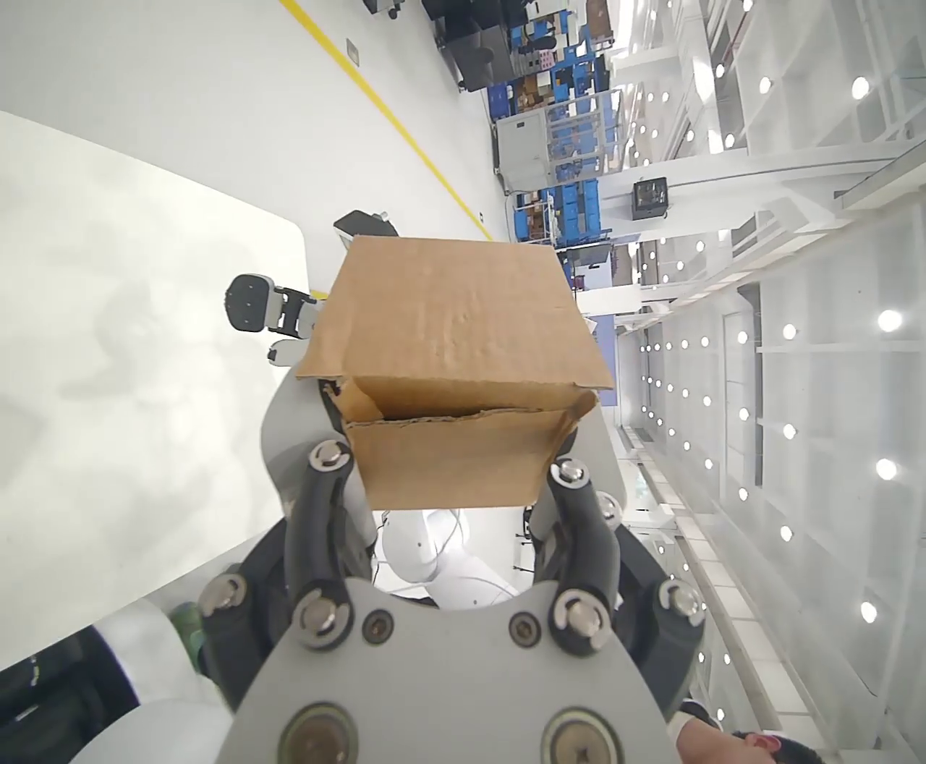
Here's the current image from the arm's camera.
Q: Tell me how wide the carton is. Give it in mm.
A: My estimate is 87 mm.
